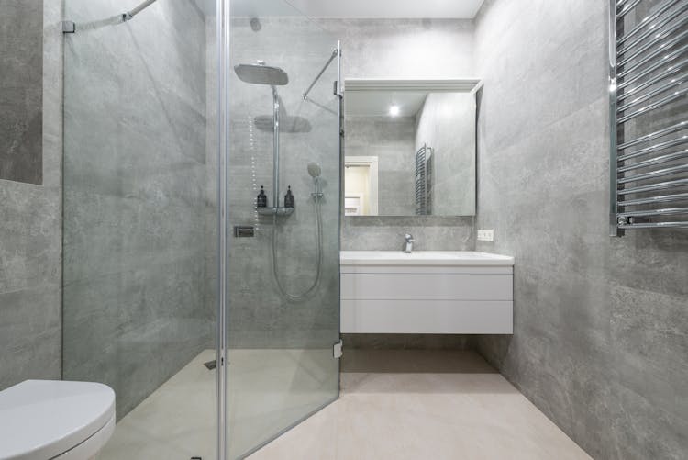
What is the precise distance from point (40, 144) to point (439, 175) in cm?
206

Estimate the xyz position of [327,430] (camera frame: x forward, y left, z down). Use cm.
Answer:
(130, 8, 93)

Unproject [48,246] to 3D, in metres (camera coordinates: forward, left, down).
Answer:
(0.97, 1.02, 0.06)

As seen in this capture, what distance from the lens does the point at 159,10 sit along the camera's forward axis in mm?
1070

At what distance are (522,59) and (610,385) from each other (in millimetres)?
1614

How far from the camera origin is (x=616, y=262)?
1032 millimetres

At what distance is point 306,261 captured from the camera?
1424 mm

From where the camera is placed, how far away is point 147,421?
1.02m

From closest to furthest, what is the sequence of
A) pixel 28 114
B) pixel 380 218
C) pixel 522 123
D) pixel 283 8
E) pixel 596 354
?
1. pixel 28 114
2. pixel 596 354
3. pixel 283 8
4. pixel 522 123
5. pixel 380 218

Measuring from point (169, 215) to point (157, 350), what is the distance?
0.52 meters

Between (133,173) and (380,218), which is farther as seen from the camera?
(380,218)

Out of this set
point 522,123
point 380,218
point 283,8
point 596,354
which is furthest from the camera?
point 380,218

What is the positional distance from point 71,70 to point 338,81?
1.16 metres

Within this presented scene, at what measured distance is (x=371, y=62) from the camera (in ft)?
6.85

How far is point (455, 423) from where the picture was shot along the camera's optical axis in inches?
53.1

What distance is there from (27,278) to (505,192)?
2.21 meters

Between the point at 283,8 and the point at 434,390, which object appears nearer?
the point at 283,8

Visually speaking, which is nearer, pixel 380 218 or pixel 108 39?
pixel 108 39

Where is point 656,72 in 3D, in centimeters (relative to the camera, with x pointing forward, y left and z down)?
(93, -104, -52)

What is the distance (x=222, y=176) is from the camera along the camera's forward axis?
3.48ft

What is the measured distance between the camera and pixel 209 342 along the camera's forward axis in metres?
1.05

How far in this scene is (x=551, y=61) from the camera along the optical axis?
1347 mm

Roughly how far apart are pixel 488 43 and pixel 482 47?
0.28 feet
